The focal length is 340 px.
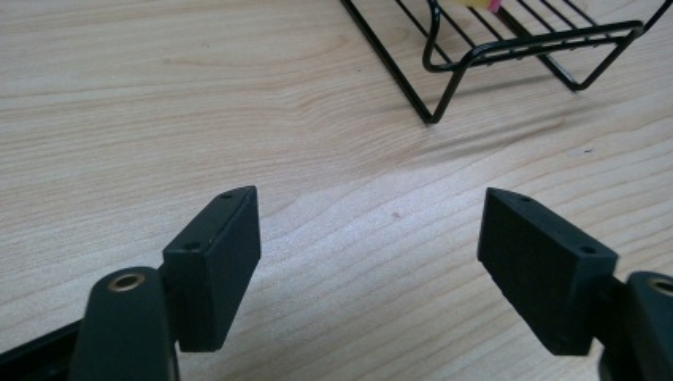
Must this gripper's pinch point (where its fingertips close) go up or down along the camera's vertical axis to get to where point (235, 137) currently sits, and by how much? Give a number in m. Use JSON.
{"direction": "up", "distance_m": 0.030}

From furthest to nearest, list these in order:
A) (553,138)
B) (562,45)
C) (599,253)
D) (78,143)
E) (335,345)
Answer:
1. (553,138)
2. (562,45)
3. (78,143)
4. (335,345)
5. (599,253)

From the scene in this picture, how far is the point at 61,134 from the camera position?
13.8cm

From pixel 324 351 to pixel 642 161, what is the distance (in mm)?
192

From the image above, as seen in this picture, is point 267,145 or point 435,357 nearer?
point 435,357

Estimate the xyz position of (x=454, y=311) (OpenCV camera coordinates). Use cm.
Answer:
(4.3, 4.4, 12.3)

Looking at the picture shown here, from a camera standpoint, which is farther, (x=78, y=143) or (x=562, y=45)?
(x=562, y=45)

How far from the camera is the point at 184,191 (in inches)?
5.23

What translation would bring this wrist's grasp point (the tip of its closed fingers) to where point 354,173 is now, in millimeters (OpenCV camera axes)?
(-2, -14, 37)

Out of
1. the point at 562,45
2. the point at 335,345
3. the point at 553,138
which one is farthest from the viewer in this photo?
the point at 553,138

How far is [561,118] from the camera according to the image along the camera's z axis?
0.190 metres

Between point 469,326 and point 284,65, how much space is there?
14.7cm

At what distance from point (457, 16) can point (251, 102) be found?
158mm

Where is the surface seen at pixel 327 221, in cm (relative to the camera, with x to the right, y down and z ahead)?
(-0.3, 1.2, 13.5)

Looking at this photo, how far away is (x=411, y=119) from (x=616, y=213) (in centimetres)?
10.5

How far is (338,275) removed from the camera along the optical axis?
12.4 cm

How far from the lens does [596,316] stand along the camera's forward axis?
66mm

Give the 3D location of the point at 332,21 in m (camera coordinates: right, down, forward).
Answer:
(-0.001, -0.101, 0.206)

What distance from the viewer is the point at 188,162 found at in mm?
140

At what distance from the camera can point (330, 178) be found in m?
0.146

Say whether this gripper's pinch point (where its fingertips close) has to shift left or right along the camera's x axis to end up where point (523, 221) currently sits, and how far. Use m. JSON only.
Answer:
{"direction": "right", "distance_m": 0.033}

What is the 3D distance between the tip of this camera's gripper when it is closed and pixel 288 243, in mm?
35

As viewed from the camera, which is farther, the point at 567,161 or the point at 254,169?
the point at 567,161

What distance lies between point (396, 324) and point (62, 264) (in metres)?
0.113

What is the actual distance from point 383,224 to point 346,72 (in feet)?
0.296

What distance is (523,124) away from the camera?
18.3 cm

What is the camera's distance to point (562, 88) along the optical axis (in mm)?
205
